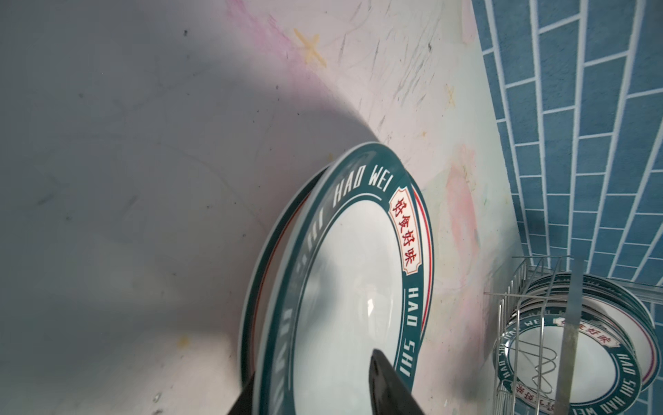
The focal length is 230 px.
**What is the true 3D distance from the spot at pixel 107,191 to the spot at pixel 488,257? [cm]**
Roughly 50.5 centimetres.

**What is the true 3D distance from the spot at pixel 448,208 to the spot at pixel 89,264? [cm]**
Roughly 30.2 centimetres.

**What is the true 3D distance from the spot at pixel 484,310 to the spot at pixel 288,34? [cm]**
Roughly 49.4 centimetres.

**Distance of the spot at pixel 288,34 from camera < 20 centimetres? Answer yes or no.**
yes

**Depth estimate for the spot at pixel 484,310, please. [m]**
Somewhere near 0.422 metres.

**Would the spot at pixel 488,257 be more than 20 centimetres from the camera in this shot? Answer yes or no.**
yes

